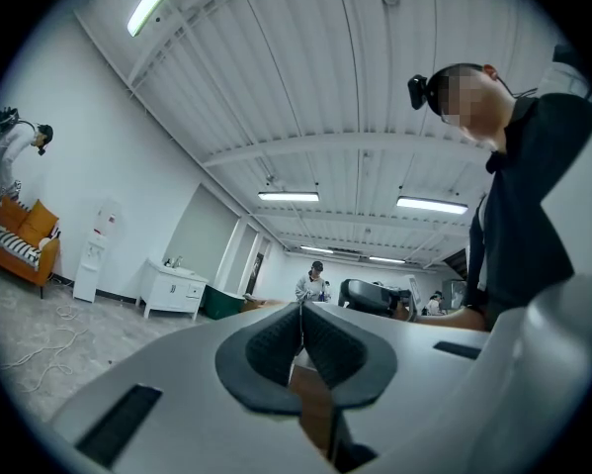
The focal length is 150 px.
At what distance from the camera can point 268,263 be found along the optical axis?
5.10 meters

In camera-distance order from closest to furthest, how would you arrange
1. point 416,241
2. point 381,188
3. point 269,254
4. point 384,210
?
1. point 381,188
2. point 384,210
3. point 416,241
4. point 269,254

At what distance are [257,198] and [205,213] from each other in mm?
1258

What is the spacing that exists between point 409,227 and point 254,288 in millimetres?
4905

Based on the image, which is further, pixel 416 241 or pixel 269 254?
pixel 269 254

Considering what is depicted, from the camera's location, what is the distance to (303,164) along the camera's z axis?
7.121ft

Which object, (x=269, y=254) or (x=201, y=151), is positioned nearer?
(x=201, y=151)

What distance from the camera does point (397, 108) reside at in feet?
3.32

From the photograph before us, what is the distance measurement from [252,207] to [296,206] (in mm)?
1300

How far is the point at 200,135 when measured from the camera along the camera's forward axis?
193.2cm

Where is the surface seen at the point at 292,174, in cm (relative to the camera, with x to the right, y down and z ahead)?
(-7.2, -108.0, 245.5)

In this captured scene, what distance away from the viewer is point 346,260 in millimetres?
4815

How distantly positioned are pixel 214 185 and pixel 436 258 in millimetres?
6238

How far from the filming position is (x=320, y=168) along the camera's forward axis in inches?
85.12

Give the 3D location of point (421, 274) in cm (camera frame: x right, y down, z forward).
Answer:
(414.9, 128.4, 398.3)

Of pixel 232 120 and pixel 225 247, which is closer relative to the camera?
pixel 232 120

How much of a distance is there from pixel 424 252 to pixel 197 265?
19.871 ft

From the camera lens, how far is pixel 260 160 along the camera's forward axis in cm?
230.6

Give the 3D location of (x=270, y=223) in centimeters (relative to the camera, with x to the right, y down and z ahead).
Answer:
(-82.7, -44.4, 473.1)

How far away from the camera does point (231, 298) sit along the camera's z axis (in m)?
2.94

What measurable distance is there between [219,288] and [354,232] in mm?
3796

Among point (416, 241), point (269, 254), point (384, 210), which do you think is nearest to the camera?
point (384, 210)

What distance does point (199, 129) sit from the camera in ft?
5.94
